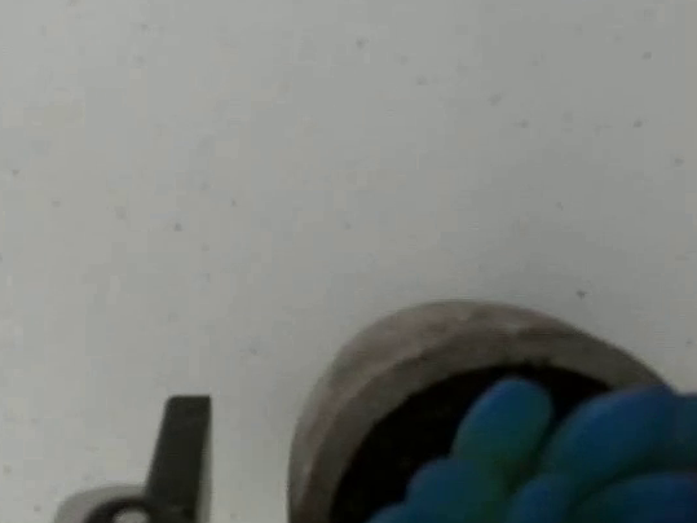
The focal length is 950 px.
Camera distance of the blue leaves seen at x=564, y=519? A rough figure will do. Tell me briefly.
About 14 cm from the camera.
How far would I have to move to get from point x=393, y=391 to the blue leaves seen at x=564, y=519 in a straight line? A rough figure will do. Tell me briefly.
That's roughly 4 cm.
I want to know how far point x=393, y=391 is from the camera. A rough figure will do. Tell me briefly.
Maybe 16 cm.
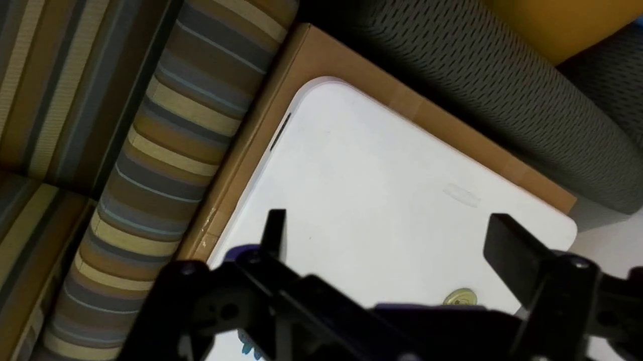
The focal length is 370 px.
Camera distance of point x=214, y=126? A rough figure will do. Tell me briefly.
About 49 cm from the camera.
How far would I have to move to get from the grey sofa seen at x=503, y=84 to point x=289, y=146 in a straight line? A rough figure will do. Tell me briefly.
That's roughly 35 cm.
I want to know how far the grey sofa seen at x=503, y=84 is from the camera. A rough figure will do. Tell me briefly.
Maybe 57 cm.
